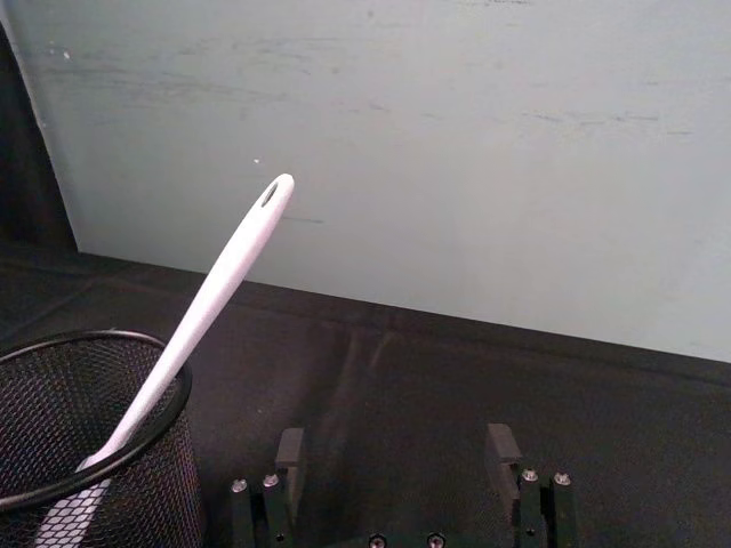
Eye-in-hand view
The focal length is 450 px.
i need the depth for the white spoon at pixel (211, 309) roughly 0.129 m
distance from camera to the surface at (530, 357)? roughly 0.353 m
Quick check: how far is the surface at (255, 271) from the surface at (406, 200)? roughly 0.313 m
Which of the surface at (214, 484) and the surface at (455, 413) is the camera farther from? the surface at (455, 413)
Of the two, the surface at (406, 200) and the surface at (613, 532), which is closest to the camera? the surface at (613, 532)
How far does the surface at (255, 271) lie from the point of view of this shot? roughly 0.824 m
how far is the white spoon at pixel (211, 309) from the surface at (455, 413) in real life roughly 0.218 m
